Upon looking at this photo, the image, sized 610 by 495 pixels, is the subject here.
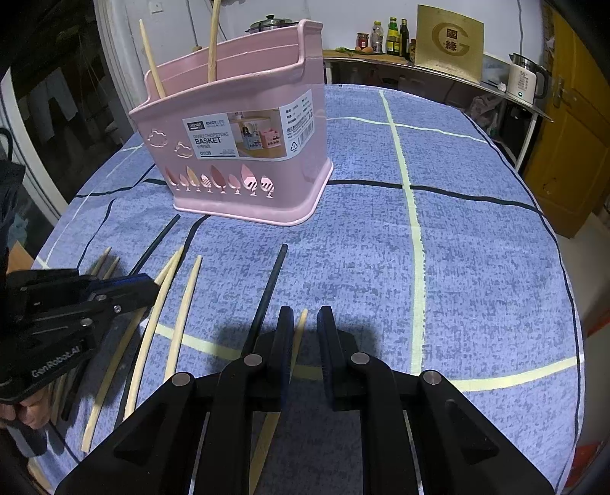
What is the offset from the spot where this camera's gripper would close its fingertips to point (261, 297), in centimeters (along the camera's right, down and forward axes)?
(-2.6, -1.1, 0.9)

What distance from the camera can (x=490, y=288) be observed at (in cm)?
11.8

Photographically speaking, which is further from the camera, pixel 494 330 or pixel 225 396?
pixel 494 330

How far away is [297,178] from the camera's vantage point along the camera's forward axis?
15.2cm

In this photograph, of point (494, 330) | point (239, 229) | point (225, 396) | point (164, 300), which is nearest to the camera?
point (225, 396)

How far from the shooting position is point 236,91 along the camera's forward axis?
3.88 inches

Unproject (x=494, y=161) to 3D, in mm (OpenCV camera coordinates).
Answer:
(242, -120, 206)

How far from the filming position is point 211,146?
0.137m

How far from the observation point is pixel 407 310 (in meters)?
0.122

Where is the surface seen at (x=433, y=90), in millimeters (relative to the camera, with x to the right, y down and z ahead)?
(739, -941, 927)

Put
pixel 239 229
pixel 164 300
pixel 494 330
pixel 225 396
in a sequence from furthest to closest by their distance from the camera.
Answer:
pixel 239 229 → pixel 164 300 → pixel 494 330 → pixel 225 396

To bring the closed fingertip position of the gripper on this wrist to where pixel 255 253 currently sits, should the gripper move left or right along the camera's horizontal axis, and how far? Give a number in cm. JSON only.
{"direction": "left", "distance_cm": 3.4}

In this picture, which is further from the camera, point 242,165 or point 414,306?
point 242,165

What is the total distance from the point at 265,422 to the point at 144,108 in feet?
0.706

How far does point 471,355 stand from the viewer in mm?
99

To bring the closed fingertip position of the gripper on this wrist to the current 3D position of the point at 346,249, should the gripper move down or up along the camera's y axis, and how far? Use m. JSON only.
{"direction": "up", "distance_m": 0.040}

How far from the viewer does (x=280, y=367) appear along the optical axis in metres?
0.075

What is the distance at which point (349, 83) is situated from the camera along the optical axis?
1.027 metres

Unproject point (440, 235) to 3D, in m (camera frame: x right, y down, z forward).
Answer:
(0.099, -0.015, 0.149)

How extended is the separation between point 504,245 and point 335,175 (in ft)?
0.527

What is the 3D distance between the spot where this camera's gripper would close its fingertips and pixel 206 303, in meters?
0.065

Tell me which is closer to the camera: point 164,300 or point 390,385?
point 390,385

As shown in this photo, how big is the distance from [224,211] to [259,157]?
6.8cm

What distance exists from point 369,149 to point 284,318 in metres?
0.205

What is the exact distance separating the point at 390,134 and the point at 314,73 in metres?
0.162

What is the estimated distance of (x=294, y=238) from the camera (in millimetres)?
162

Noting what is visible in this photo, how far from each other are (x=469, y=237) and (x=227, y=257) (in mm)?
179
